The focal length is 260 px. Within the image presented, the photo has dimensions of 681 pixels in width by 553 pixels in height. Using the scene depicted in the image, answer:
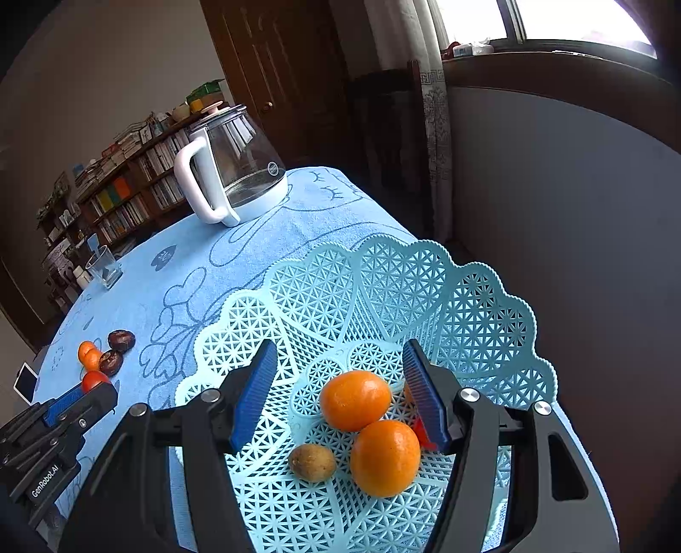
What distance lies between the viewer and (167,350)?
0.236 m

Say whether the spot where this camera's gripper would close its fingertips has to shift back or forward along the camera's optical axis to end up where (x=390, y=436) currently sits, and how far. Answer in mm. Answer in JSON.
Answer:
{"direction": "back", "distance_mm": 20}

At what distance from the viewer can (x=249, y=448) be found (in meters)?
0.135

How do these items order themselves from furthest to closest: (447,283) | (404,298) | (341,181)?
(341,181), (404,298), (447,283)

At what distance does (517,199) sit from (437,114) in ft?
1.417

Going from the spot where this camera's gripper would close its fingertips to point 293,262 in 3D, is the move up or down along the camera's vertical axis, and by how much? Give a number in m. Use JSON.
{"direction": "up", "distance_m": 0.049}

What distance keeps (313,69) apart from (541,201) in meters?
1.596

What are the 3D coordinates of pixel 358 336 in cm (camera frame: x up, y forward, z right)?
(-4.5, 19.9, 1.6)

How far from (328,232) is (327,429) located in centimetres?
22.0

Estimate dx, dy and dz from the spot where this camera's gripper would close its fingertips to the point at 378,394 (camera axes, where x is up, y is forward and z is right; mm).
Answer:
(-26, 1, 21)

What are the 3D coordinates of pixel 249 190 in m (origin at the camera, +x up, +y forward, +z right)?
(0.141, 0.384, -0.141)

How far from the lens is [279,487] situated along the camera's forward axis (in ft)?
0.378

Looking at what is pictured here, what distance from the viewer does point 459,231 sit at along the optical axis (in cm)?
107.4

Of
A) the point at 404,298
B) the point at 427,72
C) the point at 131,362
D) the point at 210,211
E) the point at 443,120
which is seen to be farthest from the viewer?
the point at 443,120

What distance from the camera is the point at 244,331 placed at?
0.186 meters

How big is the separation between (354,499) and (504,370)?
11.3cm

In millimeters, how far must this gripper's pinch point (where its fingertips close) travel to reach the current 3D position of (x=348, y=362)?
60

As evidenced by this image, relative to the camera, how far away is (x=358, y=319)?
7.94 inches

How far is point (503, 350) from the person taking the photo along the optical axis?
0.127 m

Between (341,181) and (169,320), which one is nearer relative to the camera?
(169,320)

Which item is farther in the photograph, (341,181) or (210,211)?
(341,181)

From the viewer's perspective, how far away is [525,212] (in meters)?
0.594

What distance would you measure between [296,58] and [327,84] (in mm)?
293

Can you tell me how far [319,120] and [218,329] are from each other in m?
1.792

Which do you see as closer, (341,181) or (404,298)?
(404,298)

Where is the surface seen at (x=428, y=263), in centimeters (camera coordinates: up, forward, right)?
(1.0, 17.6, 6.4)

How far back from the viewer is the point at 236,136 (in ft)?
1.140
